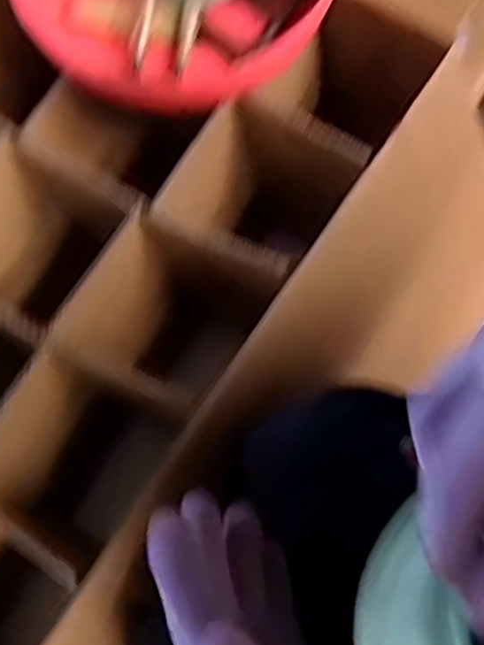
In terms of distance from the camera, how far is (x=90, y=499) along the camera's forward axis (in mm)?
620

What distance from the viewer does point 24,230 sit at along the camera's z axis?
638mm

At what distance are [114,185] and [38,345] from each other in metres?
0.13

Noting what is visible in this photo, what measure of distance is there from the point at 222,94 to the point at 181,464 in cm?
26.4

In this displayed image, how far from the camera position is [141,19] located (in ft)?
1.88

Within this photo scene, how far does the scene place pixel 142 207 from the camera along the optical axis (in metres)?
0.53

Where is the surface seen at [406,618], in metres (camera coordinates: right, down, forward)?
(0.056, 0.101, 0.222)

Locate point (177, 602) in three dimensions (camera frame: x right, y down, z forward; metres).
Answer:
(-0.025, 0.109, 0.262)

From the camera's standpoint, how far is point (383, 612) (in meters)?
0.23

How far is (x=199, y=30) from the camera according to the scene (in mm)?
566

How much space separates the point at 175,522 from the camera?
0.952 feet

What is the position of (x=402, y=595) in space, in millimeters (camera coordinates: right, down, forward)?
(56, 95, 228)

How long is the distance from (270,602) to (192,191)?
30.5 centimetres

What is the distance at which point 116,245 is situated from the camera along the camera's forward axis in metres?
0.52

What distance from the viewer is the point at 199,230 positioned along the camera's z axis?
50.7 cm
